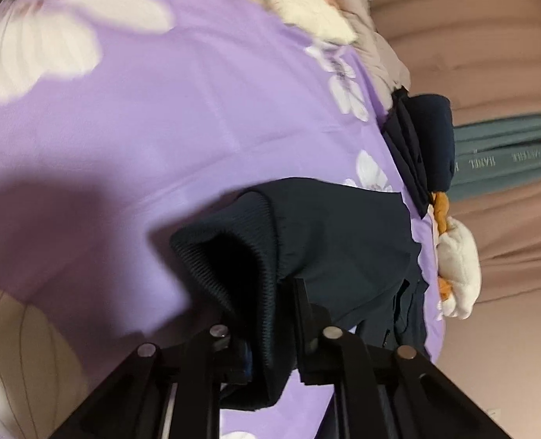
Query: What is the distance between the point at (298, 134) and the folded garment at (422, 142), measured point to point in mm?
Result: approximately 558mm
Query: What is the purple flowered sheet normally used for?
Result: Covering a bed
Query: Give me the range from the camera to the point at (480, 221). (in mm)
Result: approximately 1068mm
Query: I'd like the distance from the camera to the sheet at (164, 126). (in mm)
Result: approximately 121mm
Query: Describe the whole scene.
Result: A dark piece of cloth, probably clothing, lies on a purple sheet printed with pale flowers, with the black jaws of a gripper at its near end. Further back there is another dark bundle and a soft white and orange object. Beyond them are beige surfaces and a grey-green strip with a leafy pattern.
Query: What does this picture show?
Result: A black gripper is at a piece of dark fabric lying on a purple sheet with a pale flower pattern.
Query: Are the camera and the folded garment at (422, 142) separated by more than 1000mm?
Result: nope
